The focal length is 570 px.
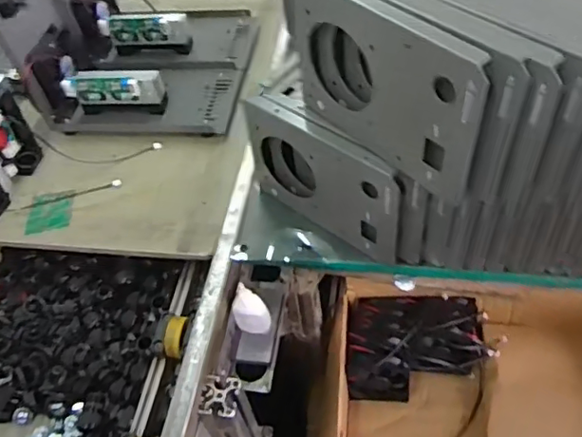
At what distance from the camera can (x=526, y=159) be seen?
46.2 centimetres

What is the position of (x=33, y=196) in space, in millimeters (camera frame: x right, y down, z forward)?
(-346, -30, 775)

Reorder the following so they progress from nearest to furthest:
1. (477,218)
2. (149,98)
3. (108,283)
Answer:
(477,218) < (108,283) < (149,98)

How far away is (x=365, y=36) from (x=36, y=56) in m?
0.521

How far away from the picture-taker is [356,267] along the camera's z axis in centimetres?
64.6

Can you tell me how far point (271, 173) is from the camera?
714 mm

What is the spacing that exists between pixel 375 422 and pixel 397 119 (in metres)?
0.519

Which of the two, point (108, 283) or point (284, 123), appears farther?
point (108, 283)

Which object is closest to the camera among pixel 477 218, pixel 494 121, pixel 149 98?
pixel 494 121

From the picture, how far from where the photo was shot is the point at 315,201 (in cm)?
66.3

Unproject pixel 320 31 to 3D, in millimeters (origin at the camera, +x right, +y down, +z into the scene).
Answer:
(28, -175, 537)

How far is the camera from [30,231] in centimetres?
74.7

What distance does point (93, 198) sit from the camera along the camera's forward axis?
76.3 cm

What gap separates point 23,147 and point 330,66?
0.482 metres

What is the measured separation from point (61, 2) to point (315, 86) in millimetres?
476

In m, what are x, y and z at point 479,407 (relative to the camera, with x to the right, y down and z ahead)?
(0.277, 0.276, 0.837)

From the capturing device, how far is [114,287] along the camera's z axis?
0.720 meters

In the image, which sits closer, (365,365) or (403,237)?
(403,237)

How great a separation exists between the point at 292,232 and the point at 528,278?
10.90 inches

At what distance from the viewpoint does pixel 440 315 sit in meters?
0.881

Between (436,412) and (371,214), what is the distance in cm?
39.5

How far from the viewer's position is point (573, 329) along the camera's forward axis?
877 mm

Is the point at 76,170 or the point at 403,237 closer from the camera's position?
the point at 403,237
